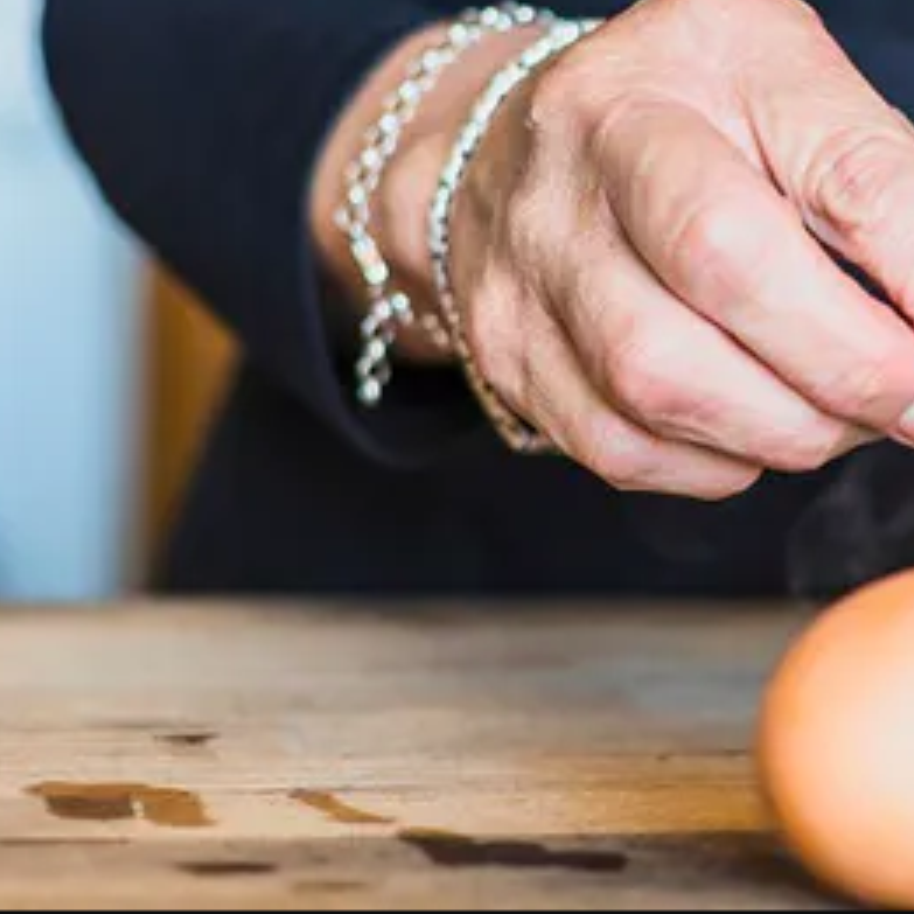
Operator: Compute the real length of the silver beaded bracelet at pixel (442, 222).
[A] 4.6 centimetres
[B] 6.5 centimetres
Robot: B
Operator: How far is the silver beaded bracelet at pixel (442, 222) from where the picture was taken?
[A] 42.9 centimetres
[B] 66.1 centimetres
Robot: B
